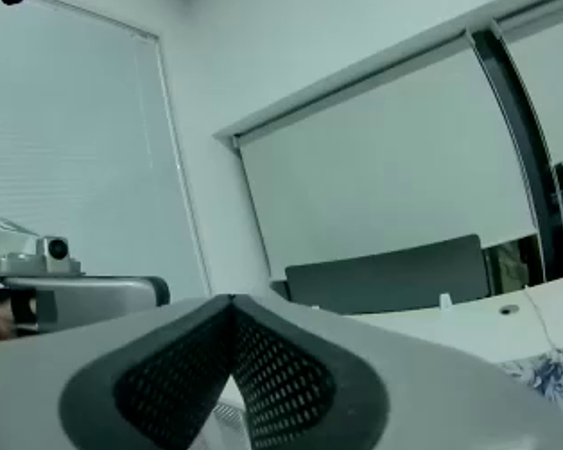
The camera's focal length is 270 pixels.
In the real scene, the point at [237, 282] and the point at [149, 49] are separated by 127.6 cm, point to point.
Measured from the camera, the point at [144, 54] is 106.5 cm away.
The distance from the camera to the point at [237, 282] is 134.2 cm.
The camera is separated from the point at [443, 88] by 96.0 cm.
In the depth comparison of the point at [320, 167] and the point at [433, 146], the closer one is the point at [433, 146].
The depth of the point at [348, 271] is 111.9 cm.
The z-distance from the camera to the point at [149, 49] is 109.3 cm.
